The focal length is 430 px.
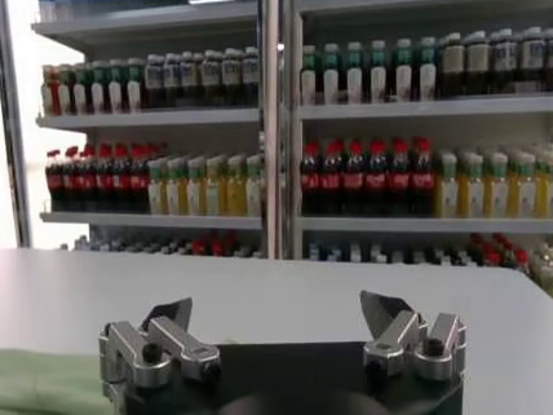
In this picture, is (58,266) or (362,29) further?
(362,29)

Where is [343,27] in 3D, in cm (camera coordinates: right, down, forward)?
(23.6, -63.8, 153.4)

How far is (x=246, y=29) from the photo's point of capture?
154.8 cm

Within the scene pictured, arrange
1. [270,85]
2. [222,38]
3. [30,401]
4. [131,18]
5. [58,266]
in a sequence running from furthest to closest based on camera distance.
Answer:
1. [222,38]
2. [131,18]
3. [270,85]
4. [58,266]
5. [30,401]

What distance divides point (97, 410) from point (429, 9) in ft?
4.745

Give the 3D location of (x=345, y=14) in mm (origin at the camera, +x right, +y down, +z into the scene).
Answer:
(224, -625, 1403)

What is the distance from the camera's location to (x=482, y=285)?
1.897 ft

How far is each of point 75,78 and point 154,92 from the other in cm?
31.5

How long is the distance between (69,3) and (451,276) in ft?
5.180

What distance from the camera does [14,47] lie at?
2189mm

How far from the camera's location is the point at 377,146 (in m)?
1.358

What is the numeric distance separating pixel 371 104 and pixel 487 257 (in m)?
0.597

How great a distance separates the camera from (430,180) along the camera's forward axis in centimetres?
131.3

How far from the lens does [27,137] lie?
2271 millimetres

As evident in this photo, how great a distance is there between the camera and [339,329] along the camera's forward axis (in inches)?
18.36

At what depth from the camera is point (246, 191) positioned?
4.709 ft

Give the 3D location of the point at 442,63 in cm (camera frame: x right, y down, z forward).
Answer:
(49.4, -42.7, 128.8)

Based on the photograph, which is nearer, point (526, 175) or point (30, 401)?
point (30, 401)

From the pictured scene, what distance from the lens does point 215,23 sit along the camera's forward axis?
1.463 m

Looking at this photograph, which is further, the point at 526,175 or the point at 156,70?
the point at 156,70

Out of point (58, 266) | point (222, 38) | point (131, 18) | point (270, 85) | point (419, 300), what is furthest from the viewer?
point (222, 38)

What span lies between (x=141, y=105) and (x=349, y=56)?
72.4 cm

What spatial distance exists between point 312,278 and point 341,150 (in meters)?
0.835
